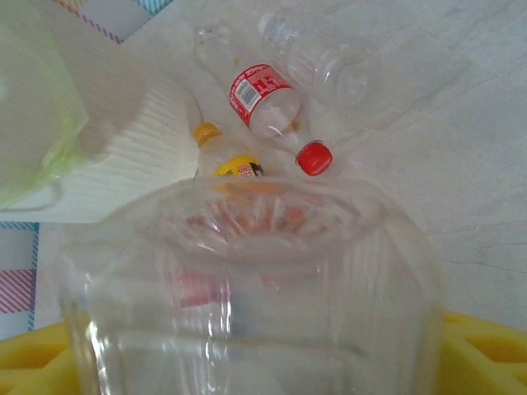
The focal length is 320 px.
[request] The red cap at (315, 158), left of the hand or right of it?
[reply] For the red cap at (315, 158), it's right.
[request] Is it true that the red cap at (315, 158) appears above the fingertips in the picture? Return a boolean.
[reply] True.
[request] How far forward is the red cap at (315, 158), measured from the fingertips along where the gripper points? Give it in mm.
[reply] The red cap at (315, 158): 211 millimetres.
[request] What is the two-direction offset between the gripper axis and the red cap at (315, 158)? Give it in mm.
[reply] You'd move 48 millimetres to the right and 24 millimetres down.
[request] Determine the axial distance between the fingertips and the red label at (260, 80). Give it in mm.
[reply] 273 millimetres ahead.
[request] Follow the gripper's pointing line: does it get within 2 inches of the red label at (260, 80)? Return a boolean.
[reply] True
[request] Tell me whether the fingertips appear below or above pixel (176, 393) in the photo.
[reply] In the photo, the fingertips are above pixel (176, 393).
